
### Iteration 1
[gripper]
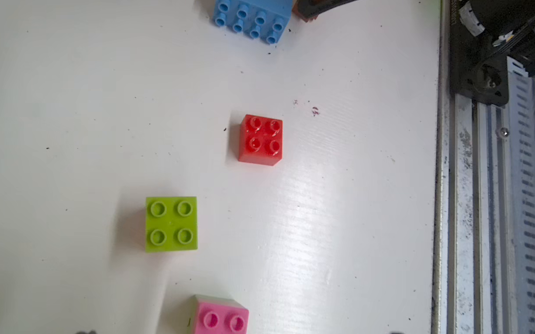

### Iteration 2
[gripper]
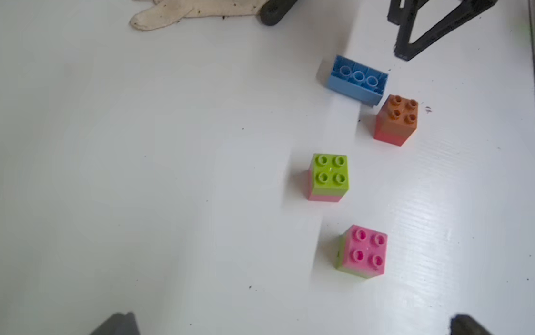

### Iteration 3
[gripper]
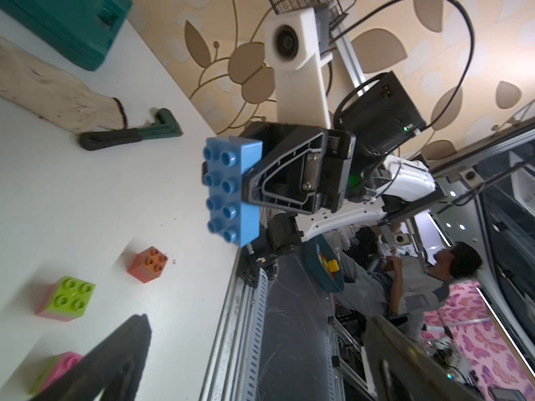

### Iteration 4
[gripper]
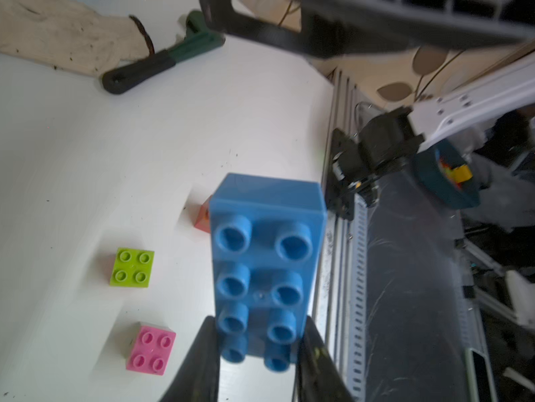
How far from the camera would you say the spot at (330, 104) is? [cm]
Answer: 54.5 cm.
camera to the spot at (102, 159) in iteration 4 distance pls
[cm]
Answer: 24.7 cm.
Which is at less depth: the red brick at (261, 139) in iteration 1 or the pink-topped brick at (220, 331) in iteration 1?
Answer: The pink-topped brick.
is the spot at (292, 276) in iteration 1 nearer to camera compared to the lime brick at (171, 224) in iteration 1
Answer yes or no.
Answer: No.
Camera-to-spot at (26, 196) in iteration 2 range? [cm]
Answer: 31.0 cm.
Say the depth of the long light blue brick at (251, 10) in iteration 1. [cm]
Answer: 25.0 cm.
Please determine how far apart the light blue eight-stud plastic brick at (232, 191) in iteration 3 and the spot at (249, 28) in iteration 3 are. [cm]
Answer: 62.2 cm.
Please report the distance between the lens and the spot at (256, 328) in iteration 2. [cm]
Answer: 27.7 cm.
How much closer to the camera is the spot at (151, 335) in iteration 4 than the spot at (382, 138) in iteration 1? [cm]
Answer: 10.1 cm.
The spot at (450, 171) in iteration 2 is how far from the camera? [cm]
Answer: 33.5 cm.
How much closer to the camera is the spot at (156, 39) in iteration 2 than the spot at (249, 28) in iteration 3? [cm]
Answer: 21.4 cm.
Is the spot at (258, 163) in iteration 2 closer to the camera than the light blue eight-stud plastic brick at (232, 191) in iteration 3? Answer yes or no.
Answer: No.
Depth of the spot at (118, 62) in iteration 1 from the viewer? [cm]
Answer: 22.7 cm.
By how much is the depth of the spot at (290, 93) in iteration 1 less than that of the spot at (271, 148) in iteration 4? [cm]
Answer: 12.2 cm.
